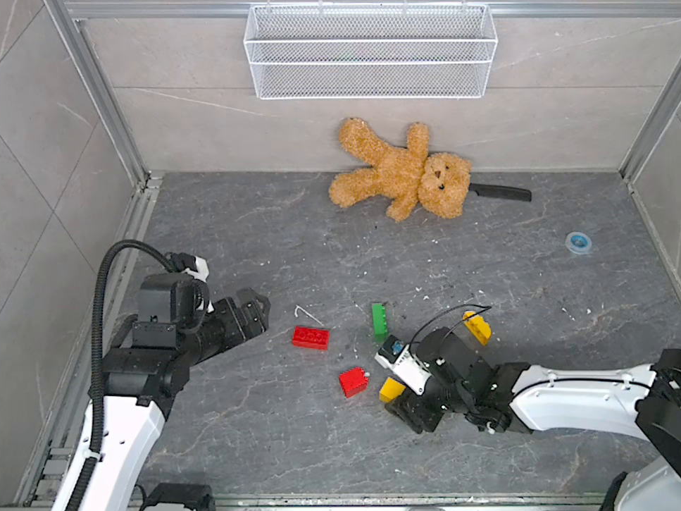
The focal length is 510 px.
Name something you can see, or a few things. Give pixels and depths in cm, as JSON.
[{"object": "blue tape roll", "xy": [578, 243], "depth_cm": 110.3}, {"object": "brown teddy bear", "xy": [410, 175], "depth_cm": 113.4}, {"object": "black comb", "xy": [505, 192], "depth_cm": 119.6}]
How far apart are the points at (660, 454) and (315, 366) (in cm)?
58.3
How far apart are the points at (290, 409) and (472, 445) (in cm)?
31.0
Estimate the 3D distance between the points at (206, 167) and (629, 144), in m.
1.015
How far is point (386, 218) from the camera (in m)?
1.138
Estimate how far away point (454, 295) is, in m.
1.021
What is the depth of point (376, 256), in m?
1.083
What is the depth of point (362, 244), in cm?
110.0
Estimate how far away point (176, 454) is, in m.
0.835
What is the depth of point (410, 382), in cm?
78.2
